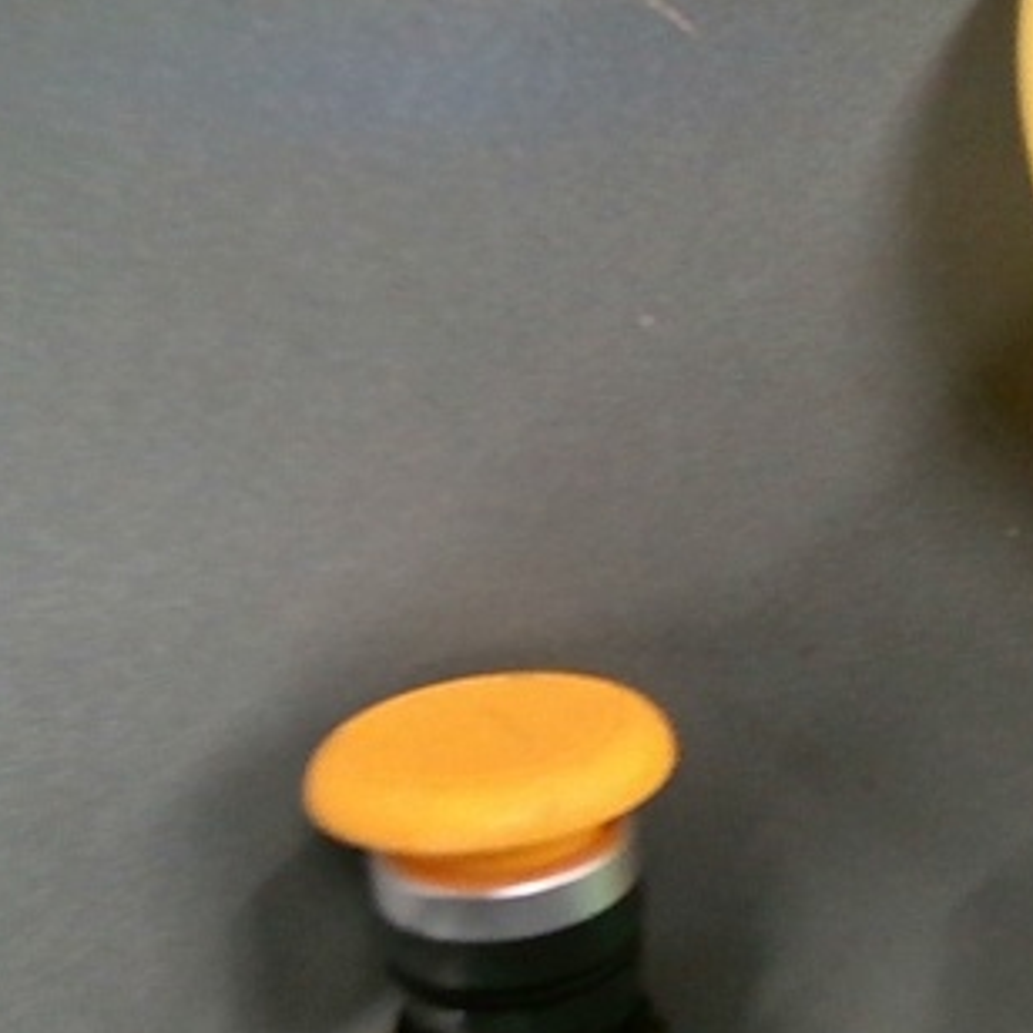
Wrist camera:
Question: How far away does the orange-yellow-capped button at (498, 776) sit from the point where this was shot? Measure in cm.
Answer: 13.1 cm

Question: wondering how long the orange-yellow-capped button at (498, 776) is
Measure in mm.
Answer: 39 mm

